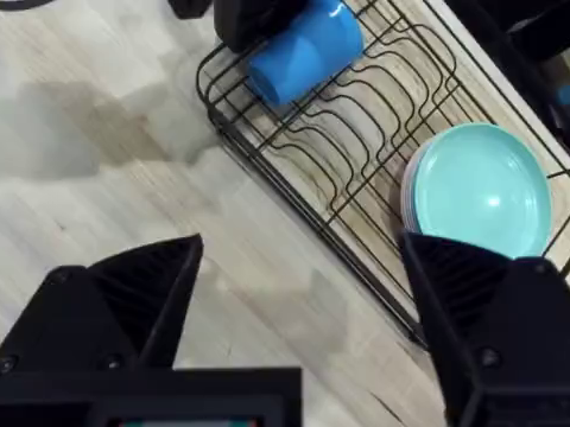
How far does the camera sit from point (x=340, y=144) (inches)? Roughly is fine. Leave out the unit.
Answer: 19
How far into the scene is point (x=394, y=291), counting from the camera (inches)? Roughly is fine. Leave out the unit.
Answer: 19
From where this photo was taken, how far away is point (x=1, y=185) (inches)? Roughly is fine. Leave out the unit.
Answer: 16
Quick check: how far is point (x=394, y=291) from point (x=105, y=254) (inches)? Roughly is fine. Leave out the unit.
Answer: 12
Given 40 inches, is point (x=359, y=178) nearer the camera than that? (yes/no)
Answer: yes
From where this photo was taken, how far away is point (x=335, y=265) (inches)? Roughly is fine. Leave out the unit.
Answer: 19
Which is closer to the camera if you compare point (x=105, y=254) and point (x=413, y=338)?
Answer: point (x=105, y=254)
